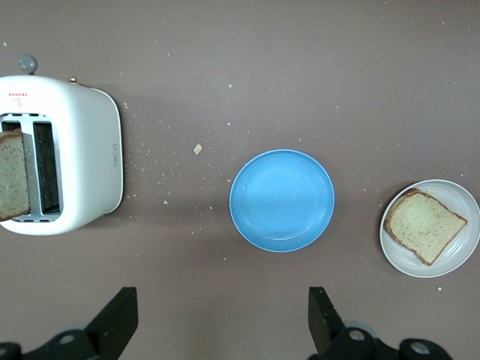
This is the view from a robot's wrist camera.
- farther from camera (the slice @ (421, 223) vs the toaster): the slice
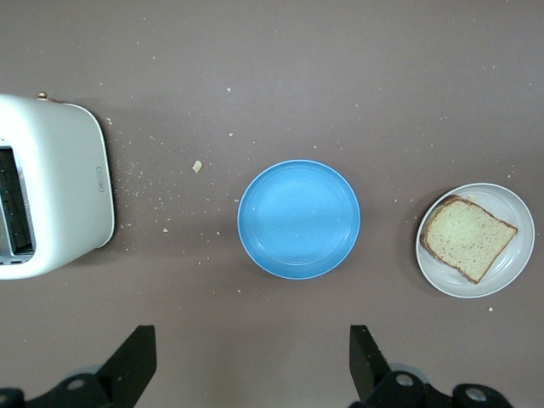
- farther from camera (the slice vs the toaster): the slice
